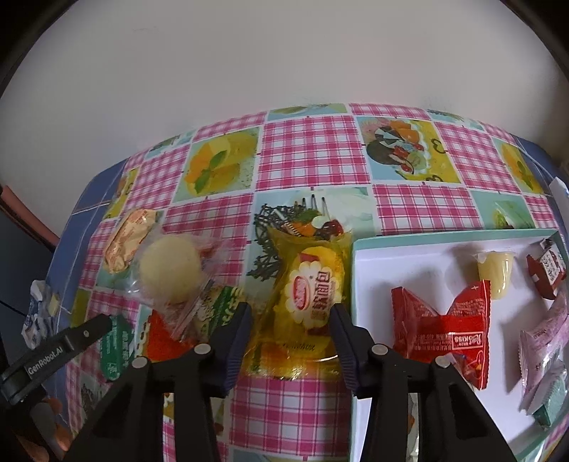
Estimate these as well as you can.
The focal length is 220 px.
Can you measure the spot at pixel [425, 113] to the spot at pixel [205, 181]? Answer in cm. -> 33.7 centimeters
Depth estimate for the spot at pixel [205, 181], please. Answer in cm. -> 25.5 centimeters
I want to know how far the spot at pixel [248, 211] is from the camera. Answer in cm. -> 21.9 centimeters
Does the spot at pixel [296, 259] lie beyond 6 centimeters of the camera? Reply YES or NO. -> YES
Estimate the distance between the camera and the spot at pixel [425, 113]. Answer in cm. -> 23.6 centimeters
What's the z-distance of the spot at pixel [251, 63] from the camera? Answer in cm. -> 22.5 centimeters
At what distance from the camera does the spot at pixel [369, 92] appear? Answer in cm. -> 24.9 centimeters
